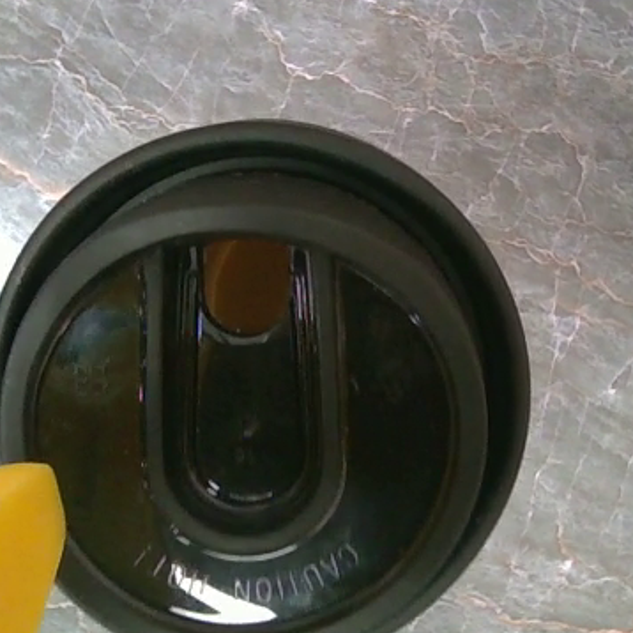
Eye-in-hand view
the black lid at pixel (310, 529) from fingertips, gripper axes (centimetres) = 0.8 to the left, 1.1 down and 0.4 forward
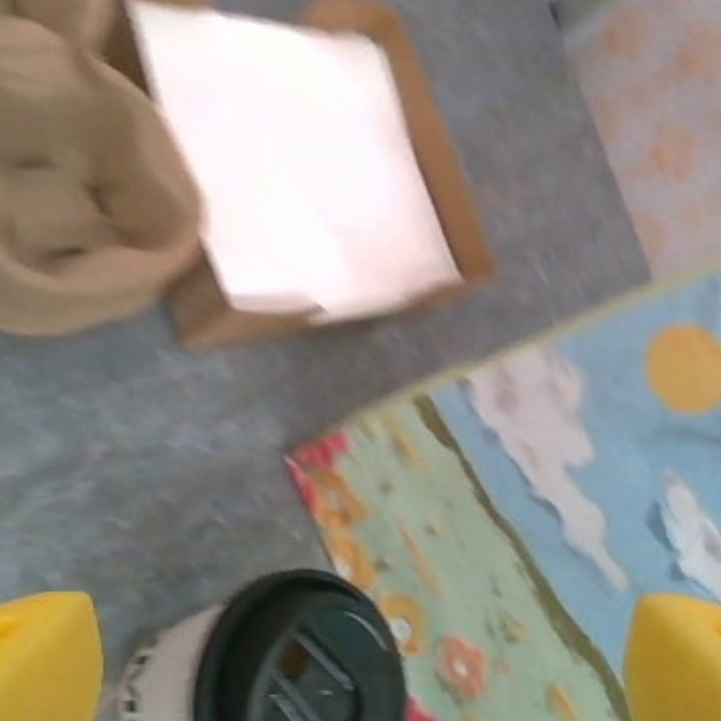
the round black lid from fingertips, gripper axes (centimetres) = 2.0 to the left, 15.7 down and 12.5 forward
